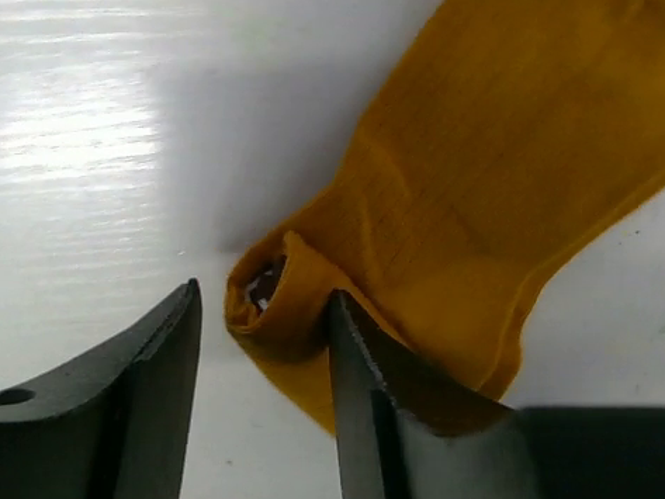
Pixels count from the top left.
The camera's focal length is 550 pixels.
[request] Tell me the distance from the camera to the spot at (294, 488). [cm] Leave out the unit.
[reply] 23.7
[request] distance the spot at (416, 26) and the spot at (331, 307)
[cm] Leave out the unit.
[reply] 7.4
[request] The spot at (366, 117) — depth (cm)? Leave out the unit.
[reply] 14.7
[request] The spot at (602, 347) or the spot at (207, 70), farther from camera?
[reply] spot at (602, 347)
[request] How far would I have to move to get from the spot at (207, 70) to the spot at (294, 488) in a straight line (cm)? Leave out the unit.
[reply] 18.0
